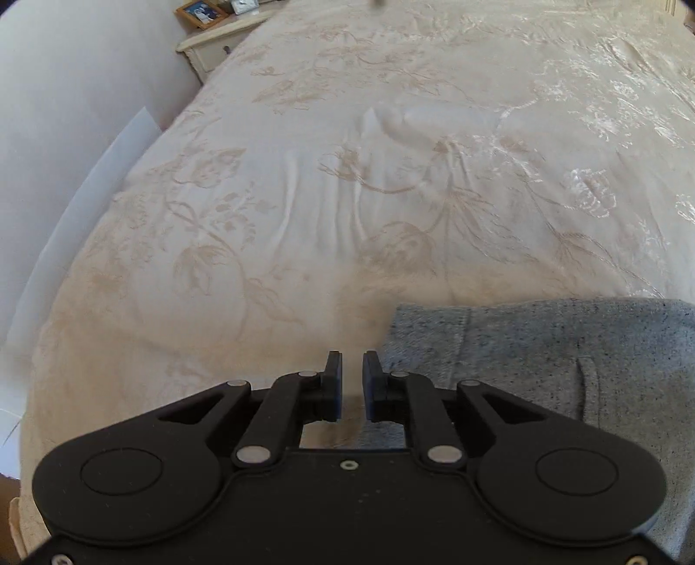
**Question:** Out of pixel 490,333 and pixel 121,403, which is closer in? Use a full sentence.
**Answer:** From the camera's viewpoint, the closer of pixel 490,333 and pixel 121,403 is pixel 490,333.

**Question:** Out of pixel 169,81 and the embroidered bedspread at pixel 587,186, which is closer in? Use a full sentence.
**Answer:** From the camera's viewpoint, the closer of pixel 169,81 and the embroidered bedspread at pixel 587,186 is the embroidered bedspread at pixel 587,186.

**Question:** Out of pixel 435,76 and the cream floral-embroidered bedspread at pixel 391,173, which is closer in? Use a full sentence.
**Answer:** From the camera's viewpoint, the closer of pixel 435,76 and the cream floral-embroidered bedspread at pixel 391,173 is the cream floral-embroidered bedspread at pixel 391,173.

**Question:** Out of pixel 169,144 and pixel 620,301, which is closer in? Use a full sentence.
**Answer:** From the camera's viewpoint, the closer of pixel 169,144 and pixel 620,301 is pixel 620,301.

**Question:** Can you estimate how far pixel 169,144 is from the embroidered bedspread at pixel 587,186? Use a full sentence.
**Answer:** The 3D distance between the embroidered bedspread at pixel 587,186 and pixel 169,144 comes to 46.9 cm.

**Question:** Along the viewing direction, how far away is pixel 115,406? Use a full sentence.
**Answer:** The depth of pixel 115,406 is 18.4 cm.

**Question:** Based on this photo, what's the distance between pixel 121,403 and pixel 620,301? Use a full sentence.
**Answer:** The Euclidean distance from pixel 121,403 to pixel 620,301 measures 34.7 cm.

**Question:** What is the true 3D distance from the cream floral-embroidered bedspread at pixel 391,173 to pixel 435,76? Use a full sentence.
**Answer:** distance from the cream floral-embroidered bedspread at pixel 391,173 to pixel 435,76 is roughly 18.4 cm

